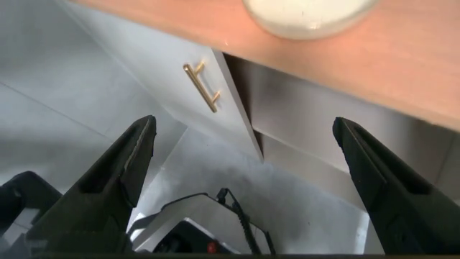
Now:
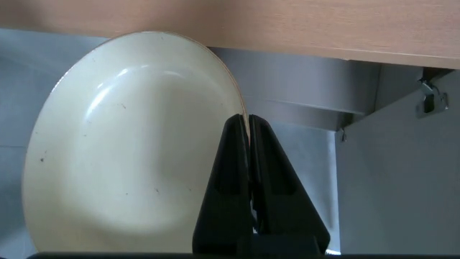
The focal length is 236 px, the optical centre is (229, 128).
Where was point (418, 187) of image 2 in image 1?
out of view
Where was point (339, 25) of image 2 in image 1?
[435, 86]
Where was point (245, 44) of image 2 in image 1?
[332, 77]
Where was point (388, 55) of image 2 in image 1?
out of view
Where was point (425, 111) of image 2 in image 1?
out of view
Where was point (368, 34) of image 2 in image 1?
out of view
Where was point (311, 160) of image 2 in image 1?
[335, 237]
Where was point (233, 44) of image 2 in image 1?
[320, 74]
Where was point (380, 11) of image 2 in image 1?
out of view
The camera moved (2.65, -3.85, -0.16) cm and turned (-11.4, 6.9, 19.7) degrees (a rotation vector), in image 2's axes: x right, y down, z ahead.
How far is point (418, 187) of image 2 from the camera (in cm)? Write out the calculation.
Match in image 1: out of view, so can't triangulate
Depth ≈ 30.3 cm
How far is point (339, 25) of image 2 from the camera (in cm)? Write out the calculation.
Match in image 1: (435, 86)
Lens distortion: small
Corrected for the turn = (435, 86) rotated by (11.4, -6.9, -19.7) degrees = (371, -22)
Shift in y = -22 − 25 = -47 px
Pixels from centre = -22 − 128 = -150 px
Depth = (focal length × move down − pixels from centre × move ahead) / shift = (236 × (-3.85) − (-150) × (-0.16)) / (-47) = (-908.6 − 24) / (-47) = -932.6 / (-47) = 19.8 cm
